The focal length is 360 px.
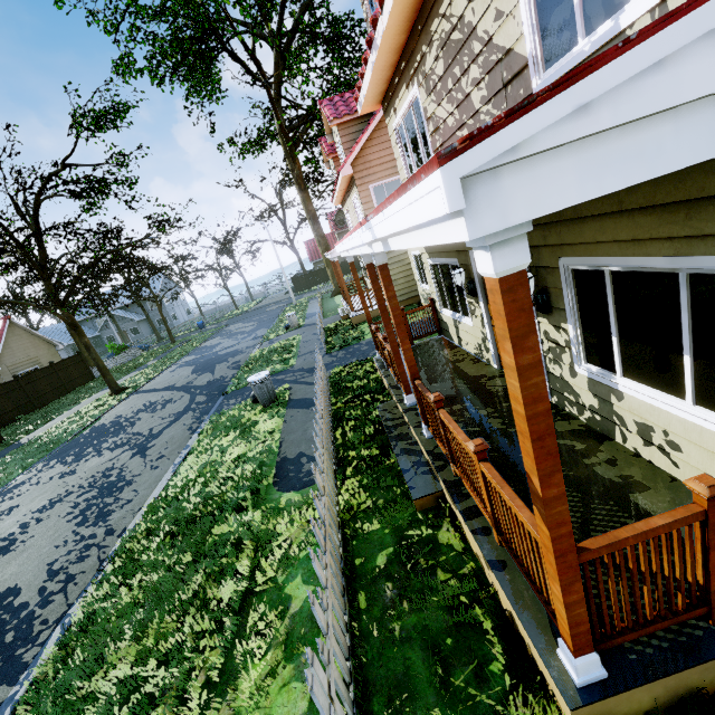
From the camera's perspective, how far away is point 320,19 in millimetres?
31984

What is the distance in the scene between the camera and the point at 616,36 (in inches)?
101

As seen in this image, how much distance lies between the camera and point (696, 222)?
8.02 ft

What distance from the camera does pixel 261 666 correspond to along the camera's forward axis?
3.44 metres

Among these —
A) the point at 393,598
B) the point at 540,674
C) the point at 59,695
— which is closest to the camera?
the point at 540,674

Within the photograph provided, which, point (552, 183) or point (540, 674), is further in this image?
point (540, 674)

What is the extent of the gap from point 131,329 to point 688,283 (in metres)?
66.6

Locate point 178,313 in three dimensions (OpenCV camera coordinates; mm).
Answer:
(-31740, -7811, 63281)

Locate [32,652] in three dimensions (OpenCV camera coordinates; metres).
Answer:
(-4.25, 3.87, 4.68)

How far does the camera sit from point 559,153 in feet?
4.30

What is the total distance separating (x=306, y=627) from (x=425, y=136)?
7.58m

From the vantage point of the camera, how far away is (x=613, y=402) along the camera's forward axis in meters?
3.87

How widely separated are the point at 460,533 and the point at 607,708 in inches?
71.0

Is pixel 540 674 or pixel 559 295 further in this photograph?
pixel 559 295

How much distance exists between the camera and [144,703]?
3465 millimetres

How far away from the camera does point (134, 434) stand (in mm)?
12266

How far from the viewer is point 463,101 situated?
4820 millimetres

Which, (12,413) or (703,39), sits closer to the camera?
(703,39)

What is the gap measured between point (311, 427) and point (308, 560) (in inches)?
152

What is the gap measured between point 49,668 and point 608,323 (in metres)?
7.40

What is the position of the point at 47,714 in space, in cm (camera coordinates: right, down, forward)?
(-324, 373, 374)

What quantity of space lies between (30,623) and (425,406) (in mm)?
6515

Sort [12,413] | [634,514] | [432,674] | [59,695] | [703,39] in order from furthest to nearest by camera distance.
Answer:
[12,413] → [59,695] → [634,514] → [432,674] → [703,39]
